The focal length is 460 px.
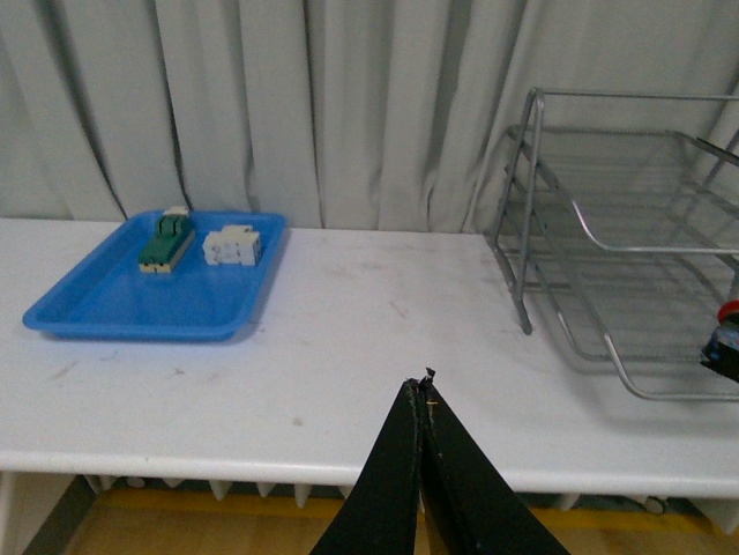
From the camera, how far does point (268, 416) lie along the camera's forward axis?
44.6cm

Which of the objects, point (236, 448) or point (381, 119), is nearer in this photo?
point (236, 448)

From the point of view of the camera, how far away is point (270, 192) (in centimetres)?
73.9

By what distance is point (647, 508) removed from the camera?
116.6cm

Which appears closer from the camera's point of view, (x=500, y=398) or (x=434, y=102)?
(x=500, y=398)

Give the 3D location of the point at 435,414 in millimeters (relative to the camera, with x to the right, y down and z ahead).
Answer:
(12, 24, 86)

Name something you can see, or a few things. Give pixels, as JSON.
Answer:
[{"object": "rack", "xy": [555, 220]}]

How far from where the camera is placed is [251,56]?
0.61 metres

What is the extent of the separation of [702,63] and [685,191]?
172 mm

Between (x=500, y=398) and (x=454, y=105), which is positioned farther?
(x=454, y=105)

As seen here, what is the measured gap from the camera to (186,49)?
2.011 feet

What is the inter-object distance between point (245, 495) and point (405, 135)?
3.185 ft

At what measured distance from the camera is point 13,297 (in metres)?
0.60

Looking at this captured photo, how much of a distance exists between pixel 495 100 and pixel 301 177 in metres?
0.31

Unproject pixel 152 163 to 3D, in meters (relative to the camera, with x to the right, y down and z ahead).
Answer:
(-0.337, -0.188, 0.713)

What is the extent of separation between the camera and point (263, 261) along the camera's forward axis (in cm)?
65.1

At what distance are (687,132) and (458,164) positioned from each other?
29.8cm

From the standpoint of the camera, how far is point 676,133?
1.960ft
